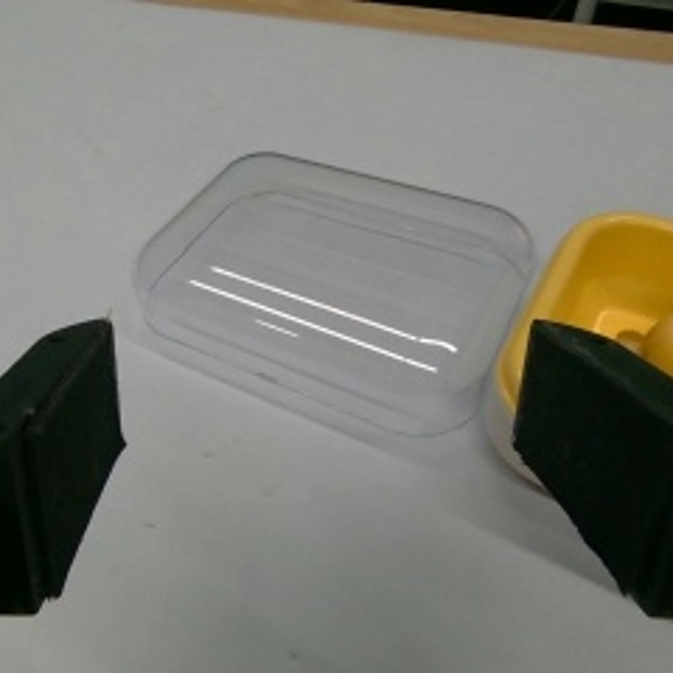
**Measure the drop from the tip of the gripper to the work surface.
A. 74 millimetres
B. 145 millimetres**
A

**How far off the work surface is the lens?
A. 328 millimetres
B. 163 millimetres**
B

